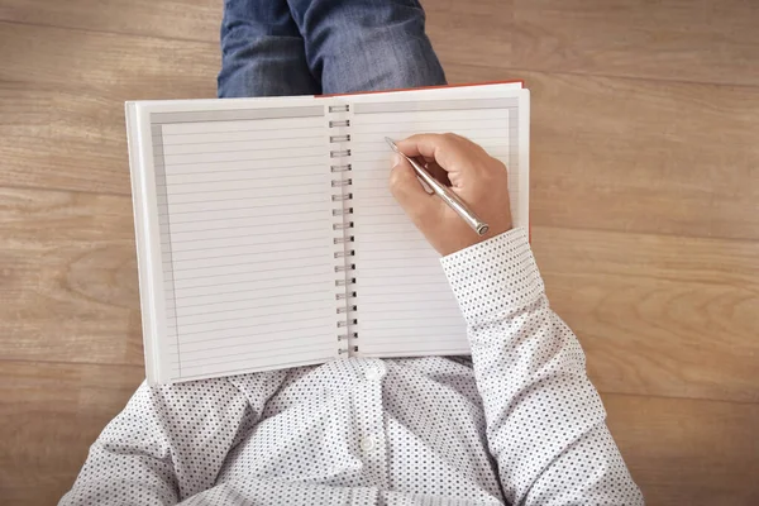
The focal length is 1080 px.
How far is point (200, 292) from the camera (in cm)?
87.5
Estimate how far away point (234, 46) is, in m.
1.028
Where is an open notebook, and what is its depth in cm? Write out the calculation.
Location: (297, 228)
Opposite edges: (142, 277), (525, 156)
Apparent size = sqrt((525 - 142)^2 + (277 - 156)^2) = 402 px
True size: about 32.7 cm
Distance from the camera = focal length * true size / apparent size = 1080 * 32.7 / 402 = 87.9 cm
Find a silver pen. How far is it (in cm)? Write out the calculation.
Location: (444, 192)
Opposite edges: (385, 138), (486, 232)
Apparent size = sqrt((486 - 385)^2 + (232 - 138)^2) = 138 px
True size: about 10.7 cm
Distance from the camera = focal length * true size / apparent size = 1080 * 10.7 / 138 = 83.7 cm
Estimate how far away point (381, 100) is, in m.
0.877
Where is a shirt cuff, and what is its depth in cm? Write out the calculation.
Location: (493, 276)
Opposite edges: (454, 294), (534, 258)
Apparent size = sqrt((534 - 454)^2 + (294 - 258)^2) = 88 px
True size: about 6.8 cm
Distance from the camera = focal length * true size / apparent size = 1080 * 6.8 / 88 = 83.5 cm
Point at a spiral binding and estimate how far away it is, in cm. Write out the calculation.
Location: (344, 229)
Opposite edges: (339, 105), (347, 353)
Apparent size = sqrt((347 - 339)^2 + (353 - 105)^2) = 248 px
True size: about 20.4 cm
Distance from the camera = focal length * true size / apparent size = 1080 * 20.4 / 248 = 88.8 cm
